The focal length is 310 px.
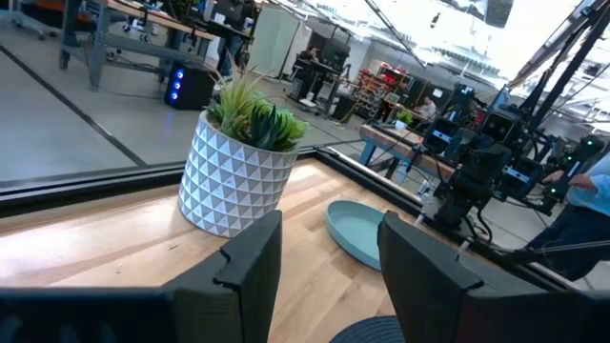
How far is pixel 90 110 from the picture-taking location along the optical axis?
2772 mm

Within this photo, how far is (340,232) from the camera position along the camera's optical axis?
51.7 centimetres

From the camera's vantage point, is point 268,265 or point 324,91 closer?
point 268,265

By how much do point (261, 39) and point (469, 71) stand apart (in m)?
3.465

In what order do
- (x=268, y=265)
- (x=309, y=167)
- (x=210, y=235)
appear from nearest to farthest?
(x=268, y=265) → (x=210, y=235) → (x=309, y=167)

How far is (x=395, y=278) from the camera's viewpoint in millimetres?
90

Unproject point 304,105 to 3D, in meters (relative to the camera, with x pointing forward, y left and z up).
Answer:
(5.518, 0.049, 1.238)

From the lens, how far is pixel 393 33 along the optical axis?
515.0cm

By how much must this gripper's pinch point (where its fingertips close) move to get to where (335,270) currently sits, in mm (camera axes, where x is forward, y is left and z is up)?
(307, -27, -110)

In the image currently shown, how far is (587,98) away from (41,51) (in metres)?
6.739

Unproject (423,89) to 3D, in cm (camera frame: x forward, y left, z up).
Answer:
(497.2, -188.1, 138.3)

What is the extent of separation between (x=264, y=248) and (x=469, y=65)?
18.649 feet

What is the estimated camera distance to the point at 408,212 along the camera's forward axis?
0.748 meters

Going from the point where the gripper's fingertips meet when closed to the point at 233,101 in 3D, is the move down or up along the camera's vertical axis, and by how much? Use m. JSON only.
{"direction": "up", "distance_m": 0.101}

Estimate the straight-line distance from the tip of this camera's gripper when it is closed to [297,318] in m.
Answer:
0.242

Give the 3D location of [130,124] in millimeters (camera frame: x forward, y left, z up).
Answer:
(2851, 1647, 468)

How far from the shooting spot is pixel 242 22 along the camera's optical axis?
4303 mm

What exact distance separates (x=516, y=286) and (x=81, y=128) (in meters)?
3.035

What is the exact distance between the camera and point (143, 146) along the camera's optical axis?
101.76 inches

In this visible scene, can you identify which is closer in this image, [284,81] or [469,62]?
[469,62]

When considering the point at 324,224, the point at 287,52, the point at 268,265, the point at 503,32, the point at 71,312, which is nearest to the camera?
the point at 71,312

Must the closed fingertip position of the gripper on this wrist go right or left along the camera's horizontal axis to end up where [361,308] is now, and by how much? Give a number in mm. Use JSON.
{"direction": "right", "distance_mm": 55}

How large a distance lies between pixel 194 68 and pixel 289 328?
385.0 centimetres

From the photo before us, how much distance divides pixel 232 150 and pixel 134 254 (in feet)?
0.468

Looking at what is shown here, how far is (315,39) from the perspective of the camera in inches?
211.93

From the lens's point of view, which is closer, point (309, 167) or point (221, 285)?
point (221, 285)

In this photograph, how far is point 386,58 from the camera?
208.66 inches
